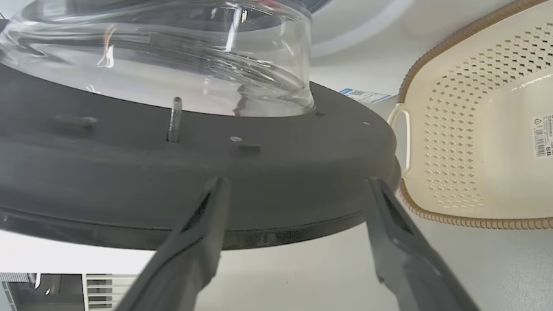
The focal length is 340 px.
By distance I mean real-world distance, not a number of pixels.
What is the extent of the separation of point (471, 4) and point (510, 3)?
3.7 centimetres

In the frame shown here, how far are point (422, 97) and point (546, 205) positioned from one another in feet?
0.659

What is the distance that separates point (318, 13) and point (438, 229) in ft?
1.316

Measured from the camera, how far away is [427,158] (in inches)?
18.77

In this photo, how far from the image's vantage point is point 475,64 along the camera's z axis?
0.431 meters

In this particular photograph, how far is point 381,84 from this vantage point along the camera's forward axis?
2.038 ft

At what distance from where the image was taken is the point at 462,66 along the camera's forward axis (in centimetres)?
44.2

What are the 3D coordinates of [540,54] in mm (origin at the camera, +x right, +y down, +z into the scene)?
(318, -121, 384)

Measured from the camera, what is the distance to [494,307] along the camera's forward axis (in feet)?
1.480

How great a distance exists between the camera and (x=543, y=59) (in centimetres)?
39.2

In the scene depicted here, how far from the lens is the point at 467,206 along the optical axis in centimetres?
43.7

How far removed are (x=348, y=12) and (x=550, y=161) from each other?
1.000 feet

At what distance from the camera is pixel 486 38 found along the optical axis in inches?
14.88

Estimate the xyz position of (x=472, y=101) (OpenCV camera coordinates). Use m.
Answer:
(0.293, -0.081, 0.488)

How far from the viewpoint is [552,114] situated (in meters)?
0.399

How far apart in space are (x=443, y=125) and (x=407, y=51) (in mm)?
123

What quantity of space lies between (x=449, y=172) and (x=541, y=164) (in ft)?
0.363

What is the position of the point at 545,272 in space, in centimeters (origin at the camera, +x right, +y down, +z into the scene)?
(32.1, 14.0, 39.5)
